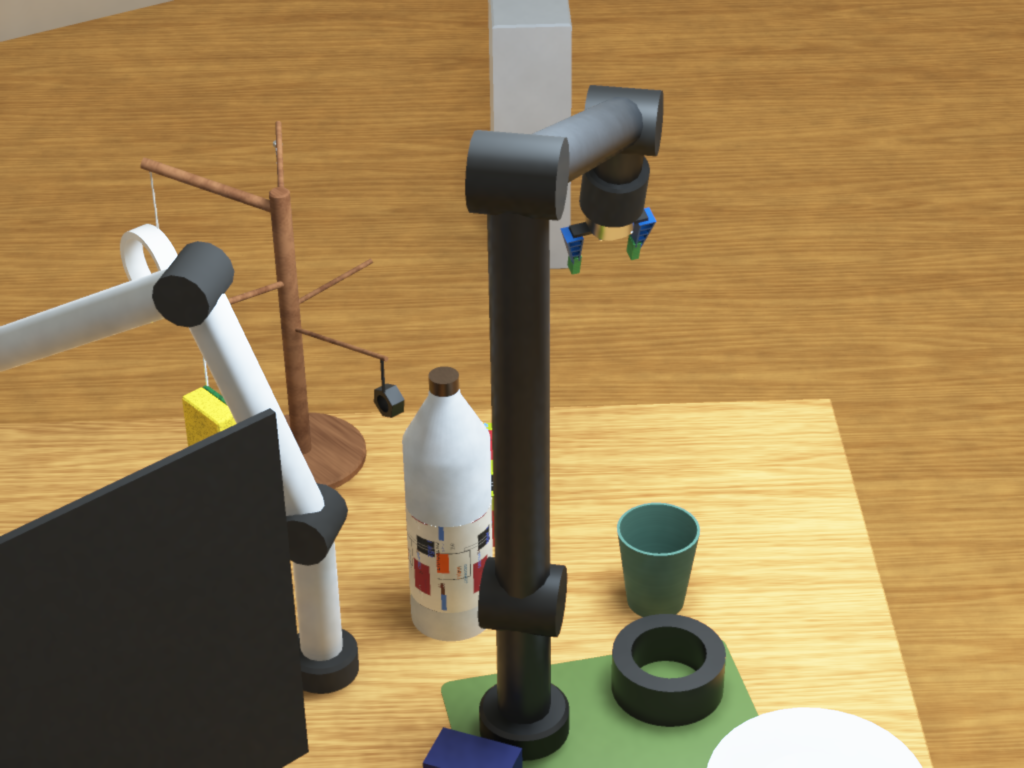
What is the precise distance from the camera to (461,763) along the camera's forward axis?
6.406ft

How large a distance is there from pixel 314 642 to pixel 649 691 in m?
0.340

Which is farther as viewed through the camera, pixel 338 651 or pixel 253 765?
pixel 338 651

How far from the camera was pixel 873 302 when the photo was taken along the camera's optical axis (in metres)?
3.889

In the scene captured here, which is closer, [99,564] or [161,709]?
[99,564]

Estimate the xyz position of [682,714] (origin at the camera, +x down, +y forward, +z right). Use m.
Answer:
(0.328, 2.023, 0.169)

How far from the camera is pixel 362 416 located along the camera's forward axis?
246.7 cm

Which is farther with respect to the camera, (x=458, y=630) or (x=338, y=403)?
(x=338, y=403)

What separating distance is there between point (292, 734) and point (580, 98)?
2944 millimetres

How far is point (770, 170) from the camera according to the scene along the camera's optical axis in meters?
4.308

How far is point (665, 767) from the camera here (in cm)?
198.6

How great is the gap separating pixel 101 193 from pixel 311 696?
94.10 inches

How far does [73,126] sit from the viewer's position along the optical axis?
450.2 cm

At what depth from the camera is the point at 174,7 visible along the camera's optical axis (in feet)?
16.397

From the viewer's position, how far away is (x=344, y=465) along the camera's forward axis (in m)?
2.365

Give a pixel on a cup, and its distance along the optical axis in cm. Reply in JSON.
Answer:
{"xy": [657, 556], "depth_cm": 209.6}

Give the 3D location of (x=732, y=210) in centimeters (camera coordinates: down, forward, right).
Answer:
(-35.5, 417.4, 45.2)

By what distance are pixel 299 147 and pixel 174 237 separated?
0.431 m
